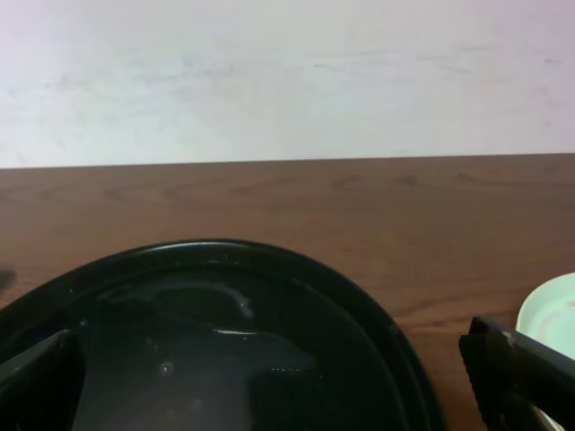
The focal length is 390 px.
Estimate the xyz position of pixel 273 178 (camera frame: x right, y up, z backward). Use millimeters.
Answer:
(-21, 53, -566)

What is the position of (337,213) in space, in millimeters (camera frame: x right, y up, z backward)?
(59, 2, -475)

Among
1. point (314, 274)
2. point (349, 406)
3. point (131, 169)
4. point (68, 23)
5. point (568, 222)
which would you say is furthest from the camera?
point (131, 169)

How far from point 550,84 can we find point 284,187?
15.24 inches

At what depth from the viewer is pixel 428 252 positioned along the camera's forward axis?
0.402m

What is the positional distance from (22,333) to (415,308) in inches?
13.20

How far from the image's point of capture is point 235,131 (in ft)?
1.958

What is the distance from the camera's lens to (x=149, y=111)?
0.589 metres

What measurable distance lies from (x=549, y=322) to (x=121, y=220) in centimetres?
44.9

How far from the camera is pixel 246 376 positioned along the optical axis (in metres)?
0.278

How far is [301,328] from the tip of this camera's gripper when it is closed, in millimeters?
229

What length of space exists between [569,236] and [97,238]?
20.27 inches

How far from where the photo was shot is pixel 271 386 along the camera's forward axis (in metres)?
0.271

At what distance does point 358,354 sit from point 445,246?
0.174m

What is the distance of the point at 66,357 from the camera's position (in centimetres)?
8.7

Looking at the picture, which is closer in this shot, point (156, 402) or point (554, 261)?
point (156, 402)

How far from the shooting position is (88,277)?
364 millimetres

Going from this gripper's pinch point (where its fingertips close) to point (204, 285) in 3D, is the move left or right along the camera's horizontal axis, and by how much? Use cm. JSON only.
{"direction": "left", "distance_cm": 7.2}

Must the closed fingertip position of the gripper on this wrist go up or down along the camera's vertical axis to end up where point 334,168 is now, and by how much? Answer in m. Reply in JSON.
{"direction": "up", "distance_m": 0.105}

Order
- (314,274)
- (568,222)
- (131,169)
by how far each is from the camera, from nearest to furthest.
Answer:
(314,274) < (568,222) < (131,169)

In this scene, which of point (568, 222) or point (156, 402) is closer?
point (156, 402)

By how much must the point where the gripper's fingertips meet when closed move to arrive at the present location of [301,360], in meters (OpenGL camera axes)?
(0.016, -0.073, -0.194)

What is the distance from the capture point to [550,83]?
1.790 feet

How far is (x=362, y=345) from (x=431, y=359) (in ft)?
0.163

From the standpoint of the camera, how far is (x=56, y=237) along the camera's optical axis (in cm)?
45.3

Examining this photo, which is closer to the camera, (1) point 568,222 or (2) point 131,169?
(1) point 568,222

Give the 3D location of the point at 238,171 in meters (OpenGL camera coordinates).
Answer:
(-0.075, 0.067, -0.592)
